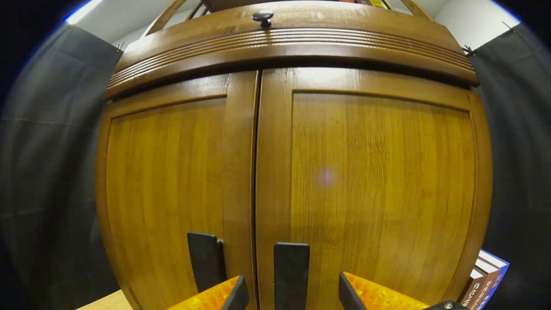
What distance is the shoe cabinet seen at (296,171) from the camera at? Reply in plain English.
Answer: Maybe 6.8 inches.
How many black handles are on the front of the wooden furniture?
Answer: Two black handles
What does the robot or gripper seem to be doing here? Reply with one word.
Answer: Opening
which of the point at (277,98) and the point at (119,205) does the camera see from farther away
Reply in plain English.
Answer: My answer is the point at (119,205).
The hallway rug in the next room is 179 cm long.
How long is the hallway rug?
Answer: The hallway rug is 179 cm long.
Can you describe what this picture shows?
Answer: A wide-angle view shows a wooden cabinet with its two doors shut, dark cloth on either side, orange gripper fingers at the bottom edge and some books at the lower right.
